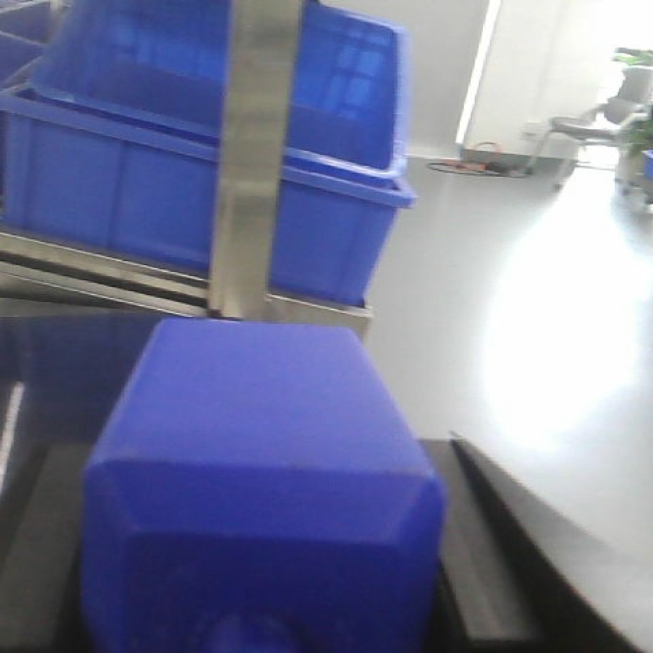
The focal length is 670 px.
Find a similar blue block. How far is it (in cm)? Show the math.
Location: (264, 493)
Endpoints: (85, 486), (441, 486)
Span in pixels = 441 - 85 = 356 px
Actual span ≈ 3.9 cm
Distance = focal length × actual span / span in pixels = 670 × 3.9 / 356 = 7.3 cm
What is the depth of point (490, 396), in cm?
207.0
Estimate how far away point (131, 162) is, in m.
0.75
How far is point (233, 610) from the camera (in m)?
0.07
